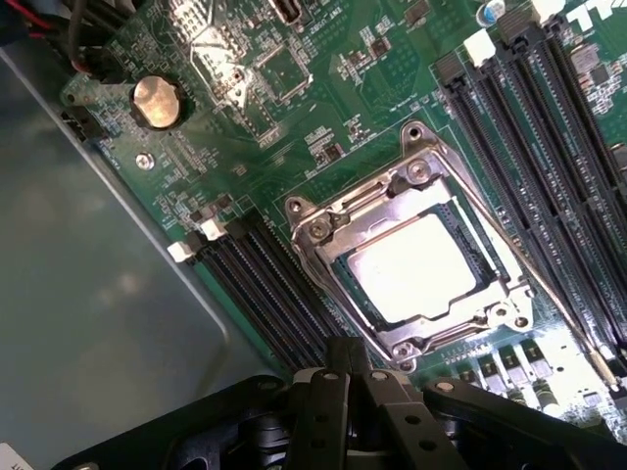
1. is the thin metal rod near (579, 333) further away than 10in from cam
No.
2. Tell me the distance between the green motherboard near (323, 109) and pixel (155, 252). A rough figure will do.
4in.
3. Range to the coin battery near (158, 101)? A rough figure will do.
6in.
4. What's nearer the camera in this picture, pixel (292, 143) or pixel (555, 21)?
Pixel (555, 21).
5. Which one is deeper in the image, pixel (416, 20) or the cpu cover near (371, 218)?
The cpu cover near (371, 218).
